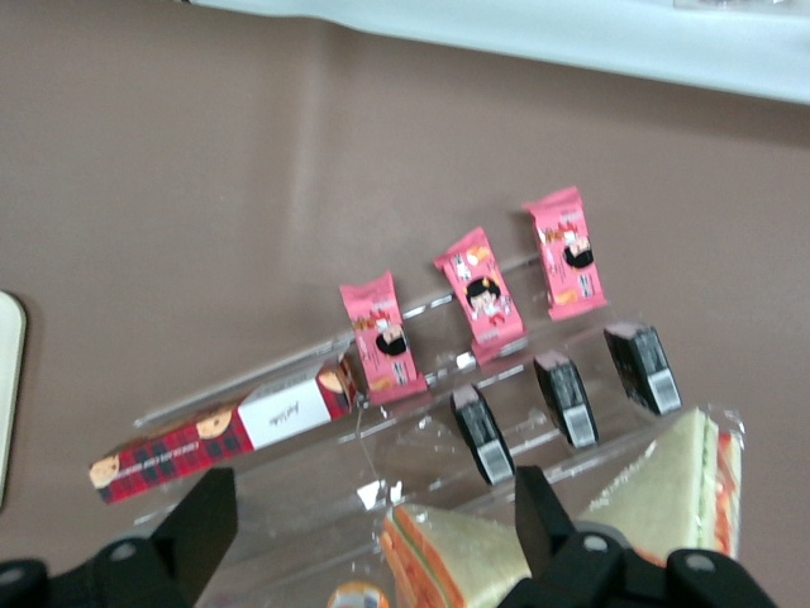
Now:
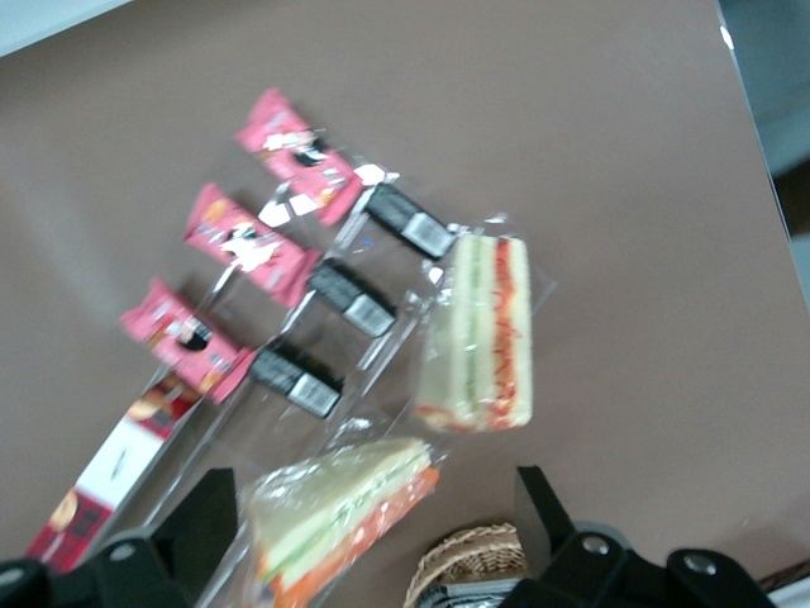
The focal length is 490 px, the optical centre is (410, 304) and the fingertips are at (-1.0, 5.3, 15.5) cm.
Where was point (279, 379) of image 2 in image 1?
[476, 432]
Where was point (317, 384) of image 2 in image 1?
[501, 454]
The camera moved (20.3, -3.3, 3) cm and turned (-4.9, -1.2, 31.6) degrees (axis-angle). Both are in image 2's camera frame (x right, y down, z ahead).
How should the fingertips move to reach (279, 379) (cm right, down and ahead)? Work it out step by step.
Same point in image 1: (476, 432)
Lens distortion: small
Without the rotation = (476, 432) rotated by (4.9, 1.2, -31.6) degrees = (531, 335)
Disparity in x = 531 - 279 = 252 px
Pixels from centre = 531 - 410 = 121 px
Depth = (focal length * move right - pixels from centre * move ahead) / disparity = (490 * 20.3 - 121 * 3) / 252 = (9947 - 363) / 252 = 9584 / 252 = 38.0 cm
Right of the camera = (x - centre x) * depth / focal length = (279 - 410) * 38.0 / 490 = -10.2 cm
Down from the camera = (y - centre y) * depth / focal length = (379 - 304) * 38.0 / 490 = 5.8 cm
From the fingertips = (right, down, depth) - fingertips = (-10.2, 5.8, 38.0) - (-1.0, 5.3, 15.5) = (-9.2, 0.5, 22.5) cm
Between the fingers? no
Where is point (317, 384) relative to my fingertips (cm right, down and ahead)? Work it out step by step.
Same point in image 1: (501, 454)
Lens distortion: small
Without the rotation = (501, 454) rotated by (4.9, 1.2, -31.6) degrees = (563, 341)
Disparity in x = 563 - 317 = 246 px
Pixels from centre = 563 - 410 = 153 px
Depth = (focal length * move right - pixels from centre * move ahead) / disparity = (490 * 20.3 - 153 * 3) / 246 = (9947 - 459) / 246 = 9488 / 246 = 38.6 cm
Right of the camera = (x - centre x) * depth / focal length = (317 - 410) * 38.6 / 490 = -7.3 cm
Down from the camera = (y - centre y) * depth / focal length = (384 - 304) * 38.6 / 490 = 6.3 cm
From the fingertips = (right, down, depth) - fingertips = (-7.3, 6.3, 38.6) - (-1.0, 5.3, 15.5) = (-6.3, 1.0, 23.1) cm
Between the fingers? no
